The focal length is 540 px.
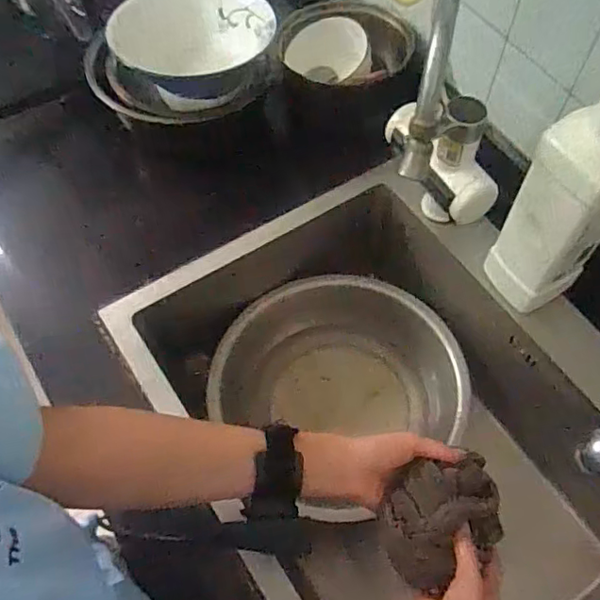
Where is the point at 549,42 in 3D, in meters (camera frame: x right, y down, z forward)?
(0.257, -0.260, 0.559)

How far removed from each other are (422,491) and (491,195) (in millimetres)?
335

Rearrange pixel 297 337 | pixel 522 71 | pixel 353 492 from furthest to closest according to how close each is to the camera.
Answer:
1. pixel 297 337
2. pixel 522 71
3. pixel 353 492

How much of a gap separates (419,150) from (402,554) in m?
0.337

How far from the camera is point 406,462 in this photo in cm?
42.2

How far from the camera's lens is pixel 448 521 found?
401 millimetres

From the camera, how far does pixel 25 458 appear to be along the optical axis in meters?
0.304

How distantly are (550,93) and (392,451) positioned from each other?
1.410 ft

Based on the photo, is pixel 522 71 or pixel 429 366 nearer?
pixel 522 71

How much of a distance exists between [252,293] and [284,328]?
0.241ft

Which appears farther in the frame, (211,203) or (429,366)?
(211,203)

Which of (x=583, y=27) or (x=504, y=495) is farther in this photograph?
(x=504, y=495)

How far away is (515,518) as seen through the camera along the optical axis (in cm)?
67.9

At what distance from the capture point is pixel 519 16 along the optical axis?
0.571 metres

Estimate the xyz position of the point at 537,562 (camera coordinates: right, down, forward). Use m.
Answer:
(0.304, 0.336, 0.638)

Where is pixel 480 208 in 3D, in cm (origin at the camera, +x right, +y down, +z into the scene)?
(20.2, -9.9, 59.4)

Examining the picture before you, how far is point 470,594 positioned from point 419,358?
0.398 m

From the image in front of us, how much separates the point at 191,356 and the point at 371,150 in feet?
1.240

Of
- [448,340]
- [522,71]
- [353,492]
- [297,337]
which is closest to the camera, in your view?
[353,492]

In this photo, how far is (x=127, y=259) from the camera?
2.812ft

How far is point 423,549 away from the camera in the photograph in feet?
1.308

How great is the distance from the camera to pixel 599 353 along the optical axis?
23.25 inches

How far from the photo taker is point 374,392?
75.3 centimetres
